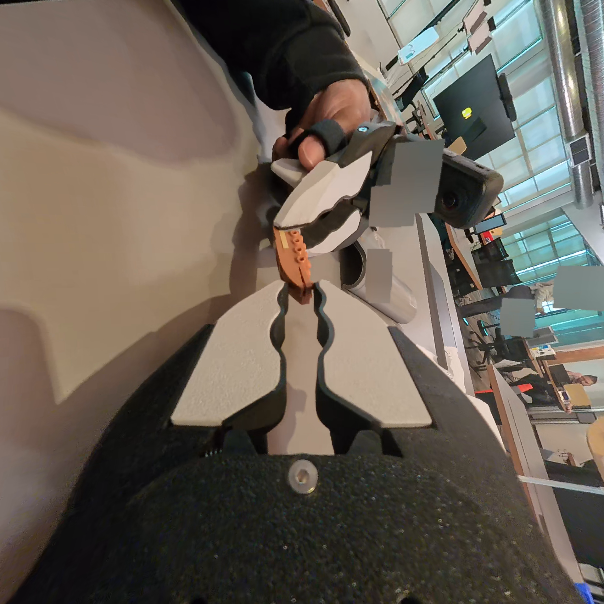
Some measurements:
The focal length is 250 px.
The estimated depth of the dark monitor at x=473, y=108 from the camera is 4.50 metres.
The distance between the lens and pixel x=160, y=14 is 0.22 metres.
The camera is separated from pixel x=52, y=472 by 0.10 metres.
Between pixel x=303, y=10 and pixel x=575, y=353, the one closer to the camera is pixel x=303, y=10.
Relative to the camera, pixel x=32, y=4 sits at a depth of 0.15 metres.
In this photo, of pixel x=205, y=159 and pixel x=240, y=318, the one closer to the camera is pixel x=240, y=318.
